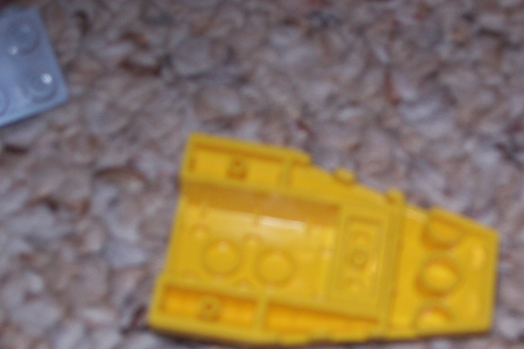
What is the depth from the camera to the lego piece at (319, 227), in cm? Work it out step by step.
Edges: (171, 229), (495, 287)
True span across the view ≈ 4.9 cm
Span in pixels = √((495 − 171)² + (287 − 229)²) = 329 px
Focal length ≈ 1360 px
Distance = focal length × true span / span in pixels = 1360 × 4.9 / 329 = 20.3 cm
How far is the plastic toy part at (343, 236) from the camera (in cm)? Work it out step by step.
Edges: (171, 229), (495, 287)
True span across the view ≈ 4.9 cm
Span in pixels = √((495 − 171)² + (287 − 229)²) = 329 px
Distance = focal length × true span / span in pixels = 1360 × 4.9 / 329 = 20.3 cm
